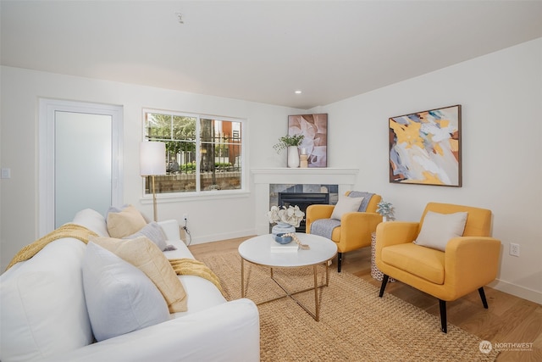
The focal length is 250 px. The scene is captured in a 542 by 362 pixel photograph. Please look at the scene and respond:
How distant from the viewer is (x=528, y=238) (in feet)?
7.66

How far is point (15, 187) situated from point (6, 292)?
10.1ft

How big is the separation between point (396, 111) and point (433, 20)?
1.54 meters

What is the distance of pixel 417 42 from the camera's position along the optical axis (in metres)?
2.35

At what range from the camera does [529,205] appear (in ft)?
7.61

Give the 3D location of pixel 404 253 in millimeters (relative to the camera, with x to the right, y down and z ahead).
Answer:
(1117, 603, 2129)

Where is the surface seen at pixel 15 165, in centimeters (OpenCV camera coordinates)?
(-296, -18, 295)

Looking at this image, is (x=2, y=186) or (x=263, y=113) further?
(x=263, y=113)

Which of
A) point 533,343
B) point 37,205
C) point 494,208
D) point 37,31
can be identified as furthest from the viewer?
point 37,205

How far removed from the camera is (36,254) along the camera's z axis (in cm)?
113

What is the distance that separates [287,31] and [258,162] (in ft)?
8.29

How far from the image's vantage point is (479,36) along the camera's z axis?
223cm

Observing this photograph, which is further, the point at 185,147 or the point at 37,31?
the point at 185,147

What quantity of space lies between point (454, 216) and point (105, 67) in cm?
392

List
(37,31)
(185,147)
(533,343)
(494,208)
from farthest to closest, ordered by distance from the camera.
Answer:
1. (185,147)
2. (494,208)
3. (37,31)
4. (533,343)

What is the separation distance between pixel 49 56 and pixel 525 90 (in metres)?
4.64

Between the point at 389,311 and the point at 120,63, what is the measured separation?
142 inches

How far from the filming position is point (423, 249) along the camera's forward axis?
2203 mm

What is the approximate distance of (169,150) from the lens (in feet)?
12.8

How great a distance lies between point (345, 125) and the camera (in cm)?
426

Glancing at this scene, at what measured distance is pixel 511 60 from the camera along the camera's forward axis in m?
2.41

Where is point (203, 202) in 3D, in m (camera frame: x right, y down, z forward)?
(-1.08, 0.34, 4.06)

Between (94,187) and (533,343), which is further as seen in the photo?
(94,187)
